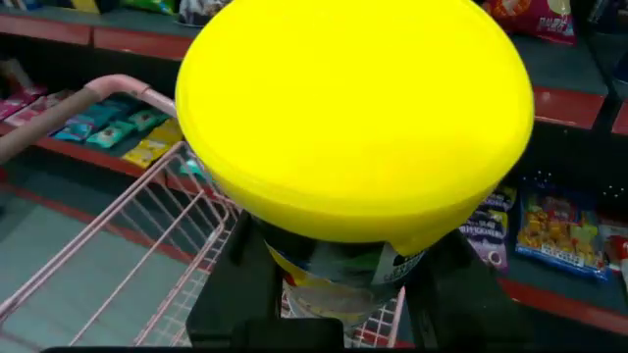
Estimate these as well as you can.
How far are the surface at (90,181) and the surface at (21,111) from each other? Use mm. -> 537 mm
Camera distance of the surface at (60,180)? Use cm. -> 161.6 cm
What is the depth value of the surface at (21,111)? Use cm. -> 111.5 cm
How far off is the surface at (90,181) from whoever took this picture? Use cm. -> 158.0 cm
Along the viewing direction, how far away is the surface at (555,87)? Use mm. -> 379 mm
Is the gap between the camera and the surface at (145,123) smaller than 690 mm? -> no
